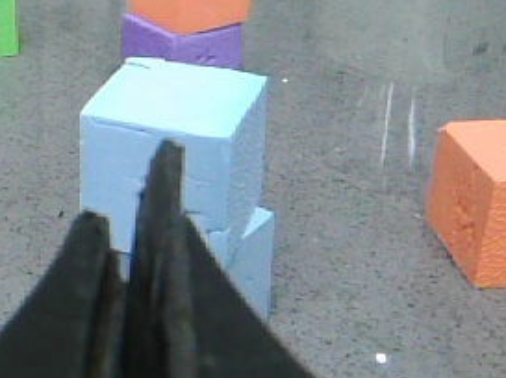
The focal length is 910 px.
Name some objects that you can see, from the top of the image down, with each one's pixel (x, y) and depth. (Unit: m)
- purple cube: [219, 47]; 0.603 m
- light blue cube: [217, 115]; 0.345 m

